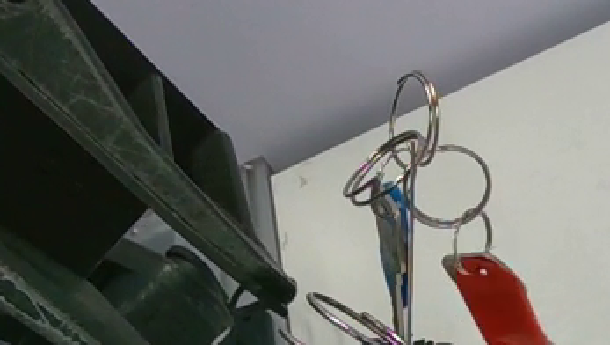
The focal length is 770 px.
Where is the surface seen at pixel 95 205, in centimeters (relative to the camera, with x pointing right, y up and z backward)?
(-5.0, -0.9, -19.8)

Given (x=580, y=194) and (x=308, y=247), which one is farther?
(x=308, y=247)

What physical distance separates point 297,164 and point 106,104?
0.53 meters

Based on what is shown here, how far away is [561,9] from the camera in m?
0.65

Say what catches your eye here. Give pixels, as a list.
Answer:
- blue key (392, 224)
- keyring (401, 300)
- red key (501, 310)

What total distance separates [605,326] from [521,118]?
222mm

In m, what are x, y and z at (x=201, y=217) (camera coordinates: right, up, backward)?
(-0.018, -0.009, -0.146)

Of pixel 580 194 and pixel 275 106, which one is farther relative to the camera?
pixel 275 106

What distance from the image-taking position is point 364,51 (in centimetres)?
65.4

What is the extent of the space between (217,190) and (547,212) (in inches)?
14.06

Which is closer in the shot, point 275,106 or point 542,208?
point 542,208

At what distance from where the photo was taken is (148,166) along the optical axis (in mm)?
149

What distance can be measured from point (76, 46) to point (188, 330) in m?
0.25

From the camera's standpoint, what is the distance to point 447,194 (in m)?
0.56

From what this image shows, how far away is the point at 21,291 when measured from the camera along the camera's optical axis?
149 millimetres

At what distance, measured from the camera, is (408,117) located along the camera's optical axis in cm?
66.5

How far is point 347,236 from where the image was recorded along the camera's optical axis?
571 millimetres

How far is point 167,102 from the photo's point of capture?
0.20 m
